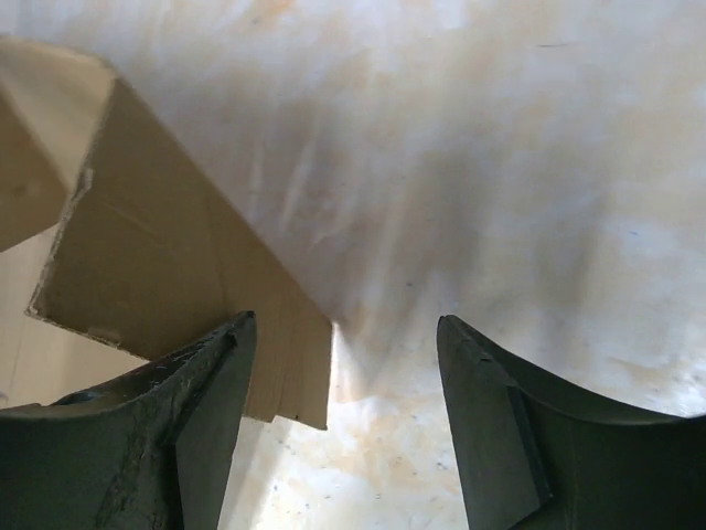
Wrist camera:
- farther of the surface at 485,266 and the surface at 130,192: surface at 485,266
- 3D dist the surface at 436,104 to the surface at 430,33 (millimeters): 37
- lens-to-surface at 210,149 distance (millimeters): 298
- deeper of the surface at 430,33 and the surface at 563,271: surface at 430,33
- the surface at 130,192 / the surface at 134,203 distance (millimeters): 3
- the surface at 436,104 vs the surface at 134,203 farther: surface at 436,104
